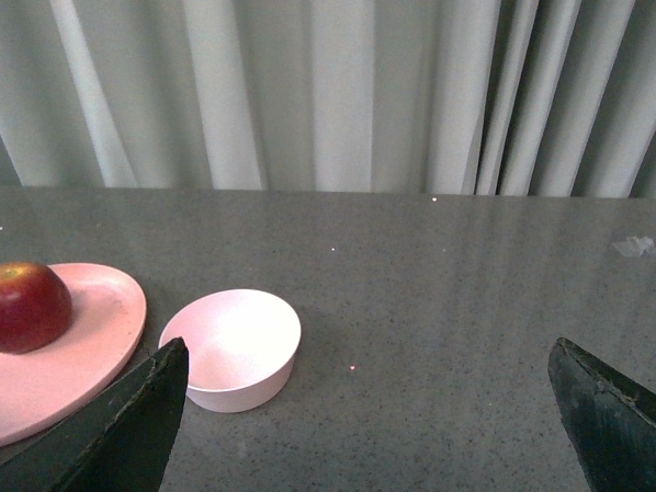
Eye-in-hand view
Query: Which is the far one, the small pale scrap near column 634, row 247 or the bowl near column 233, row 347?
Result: small pale scrap
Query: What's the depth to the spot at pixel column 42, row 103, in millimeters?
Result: 718
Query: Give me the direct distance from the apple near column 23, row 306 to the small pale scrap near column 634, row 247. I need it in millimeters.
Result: 718
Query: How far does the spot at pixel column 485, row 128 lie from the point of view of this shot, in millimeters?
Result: 650
